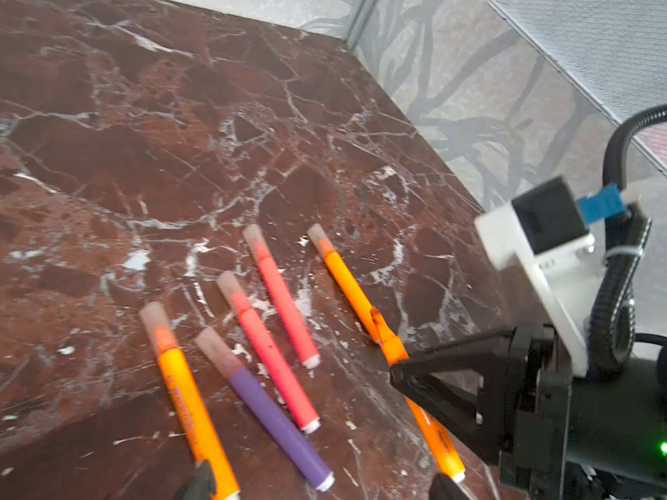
Q1. The translucent pen cap @ (209, 341) or the orange pen @ (192, 412) — which is the hand nearer to?
A1. the orange pen

Q2. How far away along the pointing direction is the purple pen @ (319, 474) from the gripper fingertips? Roughly is fine. Write numbers in words.
A2. ten centimetres

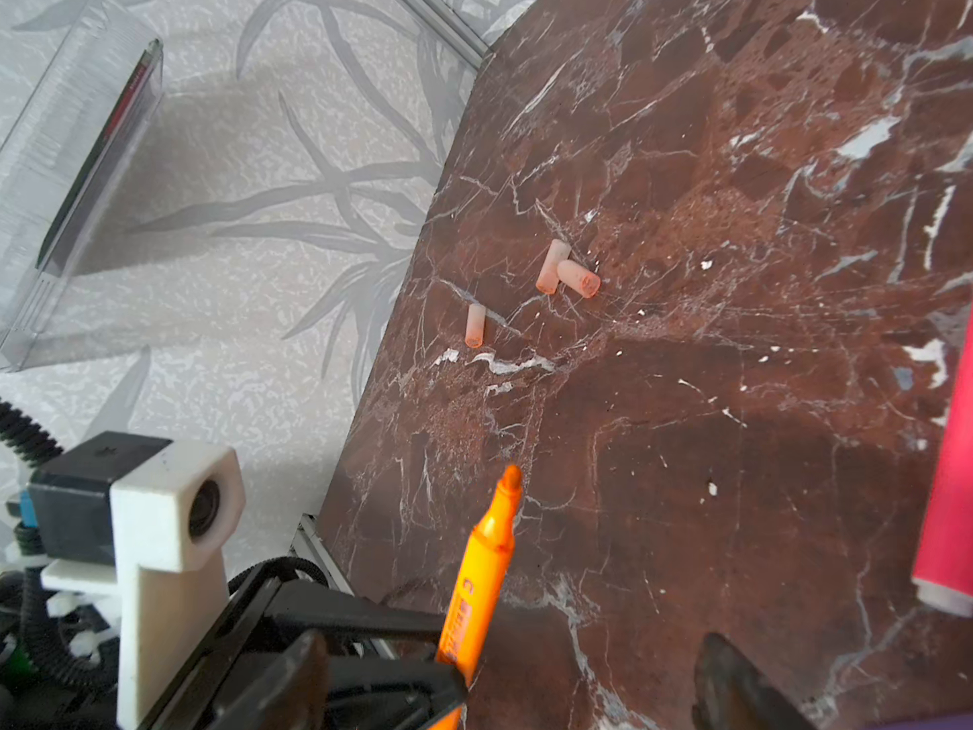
Q3. How far away along the pointing direction is the orange pen from the gripper fingertips? Roughly is fine. Write numbers in words.
A3. five centimetres

